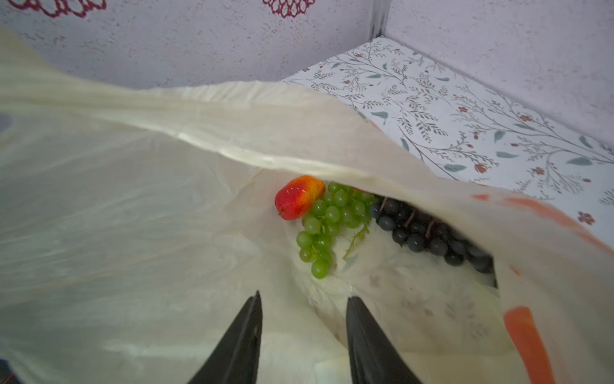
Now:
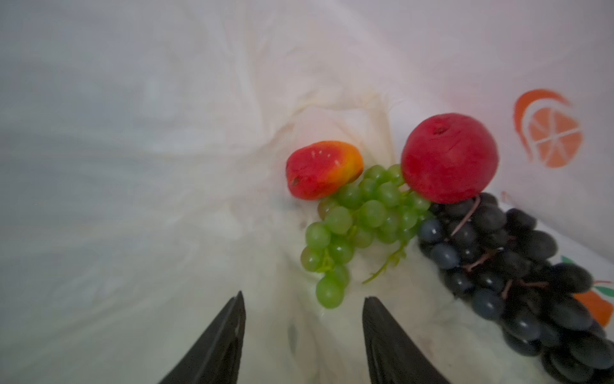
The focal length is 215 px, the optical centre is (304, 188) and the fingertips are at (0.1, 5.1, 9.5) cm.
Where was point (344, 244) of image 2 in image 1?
[324, 238]
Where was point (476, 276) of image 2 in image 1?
[409, 228]
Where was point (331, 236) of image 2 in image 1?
[311, 237]
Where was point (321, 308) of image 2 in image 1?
[316, 279]
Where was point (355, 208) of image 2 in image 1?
[322, 214]
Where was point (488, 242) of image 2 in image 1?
[409, 205]
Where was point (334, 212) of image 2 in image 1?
[308, 222]
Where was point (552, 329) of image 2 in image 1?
[459, 243]
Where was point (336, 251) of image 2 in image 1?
[320, 244]
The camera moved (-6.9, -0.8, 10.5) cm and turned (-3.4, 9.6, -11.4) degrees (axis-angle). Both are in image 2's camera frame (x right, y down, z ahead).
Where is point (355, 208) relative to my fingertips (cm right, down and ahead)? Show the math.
Same point in image 1: (322, 214)
Lens distortion: small
Without the rotation = (322, 214) rotated by (3.4, -9.6, 11.4) degrees = (282, 201)
Disparity in x = 282 - 355 = -73 px
Pixels from centre = 282 - 304 = -22 px
Depth = (focal length * move right - pixels from centre * move ahead) / disparity = (215 * (-6.9) - (-22) * 10.5) / (-73) = (-1483.5 - (-231)) / (-73) = -1252.5 / (-73) = 17.2 cm
Right of the camera = (x - centre x) * depth / focal length = (355 - 304) * 17.2 / 215 = 4.1 cm
Down from the camera = (y - centre y) * depth / focal length = (208 - 188) * 17.2 / 215 = 1.6 cm
Offset = (right, down, depth) - fingertips = (4.1, 1.6, 17.2) - (0.1, 5.1, 9.5) = (4.0, -3.5, 7.7) cm
Between the fingers? no
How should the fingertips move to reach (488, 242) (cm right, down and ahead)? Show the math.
Same point in image 1: (409, 205)
Lens distortion: small
Without the rotation = (409, 205) rotated by (3.4, -9.6, 11.4) degrees = (363, 207)
Disparity in x = 363 - 488 = -125 px
Pixels from centre = 363 - 304 = 59 px
Depth = (focal length * move right - pixels from centre * move ahead) / disparity = (215 * (-6.9) - 59 * 10.5) / (-125) = (-1483.5 - 619.5) / (-125) = -2103 / (-125) = 16.8 cm
Right of the camera ~ 14.4 cm
Down from the camera ~ 3.9 cm
Offset = (right, down, depth) - fingertips = (14.4, 3.9, 16.8) - (0.1, 5.1, 9.5) = (14.3, -1.2, 7.3) cm
Between the fingers? no
